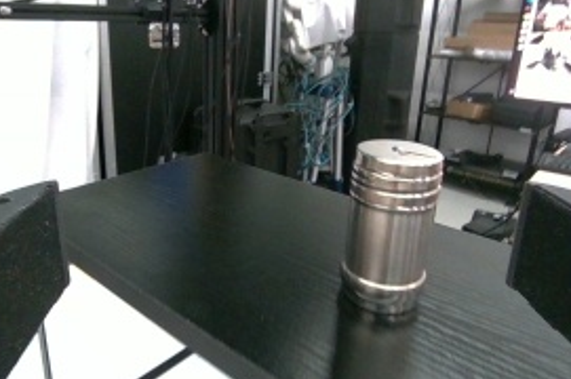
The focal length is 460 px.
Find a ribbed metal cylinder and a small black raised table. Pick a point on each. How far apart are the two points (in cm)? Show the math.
Ribbed metal cylinder: pixel (390, 228), depth ≈ 21.2 cm
Small black raised table: pixel (220, 234), depth ≈ 30.4 cm
Offset across the image ≈ 8.5 cm
Depth offset = 30.4 − 21.2 = 9.2 cm
Distance = √(offset across the image² + depth offset²) = √(8.5² + 9.2²) = 12.5 cm
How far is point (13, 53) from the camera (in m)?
1.64
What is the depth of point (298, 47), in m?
2.72
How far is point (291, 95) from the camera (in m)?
2.73
